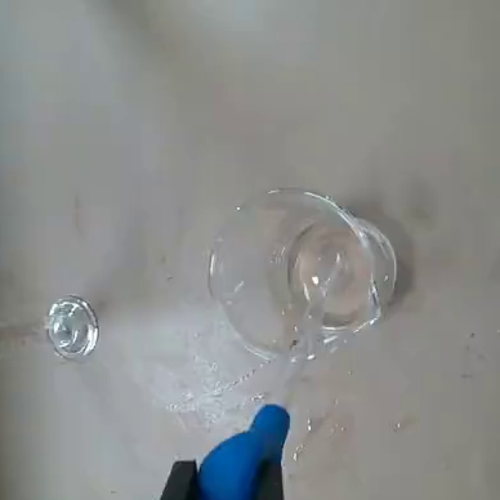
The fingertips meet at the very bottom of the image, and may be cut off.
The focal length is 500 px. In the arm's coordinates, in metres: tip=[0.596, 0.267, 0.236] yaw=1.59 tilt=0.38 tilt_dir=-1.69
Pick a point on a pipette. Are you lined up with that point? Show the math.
Pipette: at (232, 495)
Where the gripper would land: (229, 486)
Offset right in the picture ≈ 0.008 m
Offset up in the picture ≈ 0.004 m
Picture right, in the arm's axes = (cos(yaw), sin(yaw)) = (cos(1.59), sin(1.59)) = (-0.019, 1.000)
Picture up, in the arm's axes = (-sin(yaw), cos(yaw)) = (-1.000, -0.019)
Move = offset right * picture right + offset up * picture up = 0.008 * (-0.019, 1.000) + 0.004 * (-1.000, -0.019) = (-0.004, 0.008) m
Target = tip + move = (0.596, 0.267) + (-0.004, 0.008) = (0.592, 0.275) m
Length of the move = sqrt((-0.004)^2 + 0.008^2) = 0.009 m
Lined up (within 0.02 m)? 0.009 < 0.02, so yes
